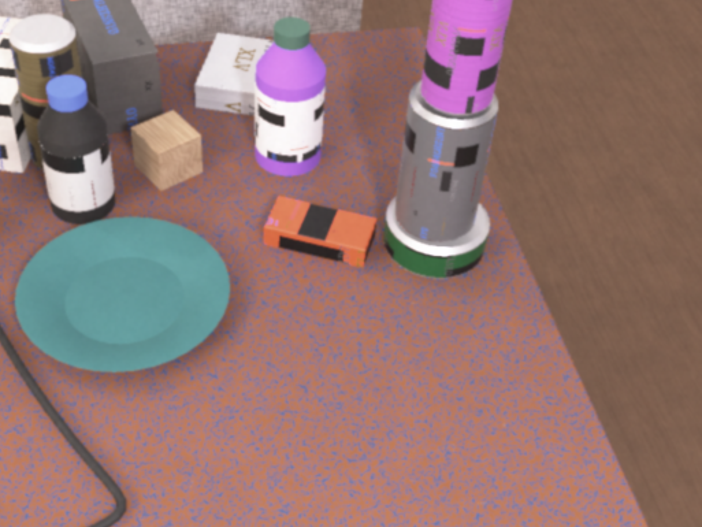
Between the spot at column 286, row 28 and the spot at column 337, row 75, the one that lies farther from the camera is the spot at column 337, row 75.
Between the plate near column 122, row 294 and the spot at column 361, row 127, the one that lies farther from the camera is the spot at column 361, row 127.
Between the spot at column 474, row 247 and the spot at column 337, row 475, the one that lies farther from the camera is the spot at column 474, row 247.
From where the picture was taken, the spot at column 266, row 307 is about 840 millimeters away.
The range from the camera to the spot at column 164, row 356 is 780 millimeters.
